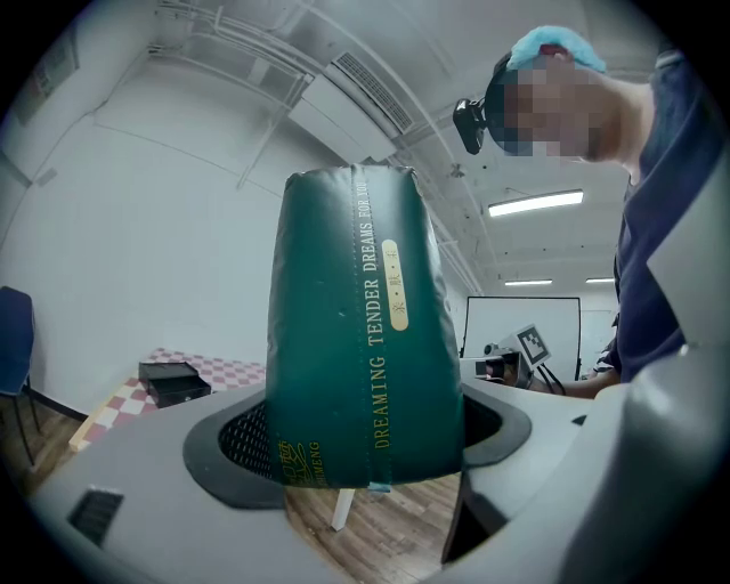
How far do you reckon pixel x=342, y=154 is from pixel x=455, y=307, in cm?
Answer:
418.1
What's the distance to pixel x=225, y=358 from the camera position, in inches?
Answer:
39.3
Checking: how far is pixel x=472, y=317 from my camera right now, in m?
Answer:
1.711
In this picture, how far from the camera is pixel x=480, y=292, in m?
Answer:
4.552
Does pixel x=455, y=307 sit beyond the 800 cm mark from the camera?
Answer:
No
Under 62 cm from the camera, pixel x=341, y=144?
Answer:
No
